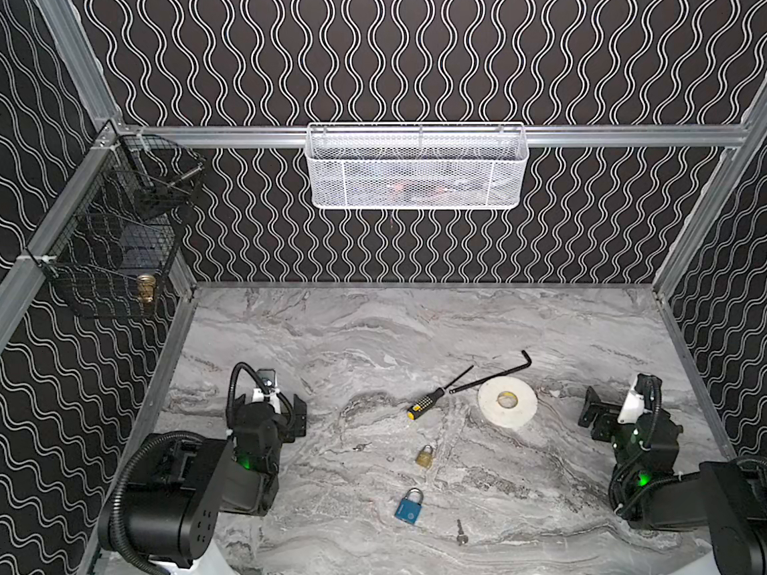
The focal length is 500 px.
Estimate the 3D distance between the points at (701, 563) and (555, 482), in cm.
35.4
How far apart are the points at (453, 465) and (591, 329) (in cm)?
47.6
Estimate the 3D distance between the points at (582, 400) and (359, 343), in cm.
48.7
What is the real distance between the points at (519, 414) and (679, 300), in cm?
54.2
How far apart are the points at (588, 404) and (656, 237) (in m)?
0.53
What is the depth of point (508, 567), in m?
0.82
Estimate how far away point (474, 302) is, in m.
1.19
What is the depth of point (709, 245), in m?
1.08
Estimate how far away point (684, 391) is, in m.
1.04
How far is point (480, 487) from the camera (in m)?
0.91
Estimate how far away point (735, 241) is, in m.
1.00
